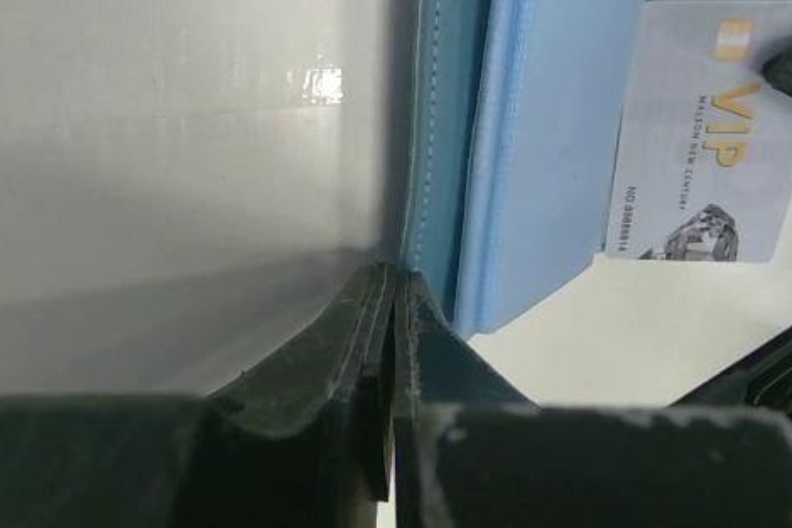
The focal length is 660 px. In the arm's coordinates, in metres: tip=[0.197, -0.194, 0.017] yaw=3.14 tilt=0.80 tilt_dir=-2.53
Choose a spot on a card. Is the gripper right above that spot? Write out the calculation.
Card: at (710, 139)
Where the gripper would land: (370, 259)
Gap right in the image: about 0.099 m
Gap up in the image: about 0.014 m
Image right, in the arm's axes = (cos(yaw), sin(yaw)) = (cos(3.14), sin(3.14)) = (-1.000, 0.002)
Image up, in the arm's axes = (-sin(yaw), cos(yaw)) = (-0.002, -1.000)
Move = gap right * image right + gap up * image up = 0.099 * (-1.000, 0.002) + 0.014 * (-0.002, -1.000) = (-0.099, -0.014) m
Target = tip + move = (0.197, -0.194) + (-0.099, -0.014) = (0.098, -0.208) m
Length of the move = sqrt((-0.099)^2 + (-0.014)^2) = 0.100 m
Lined up (within 0.02 m)? 0.100 >= 0.02, so no
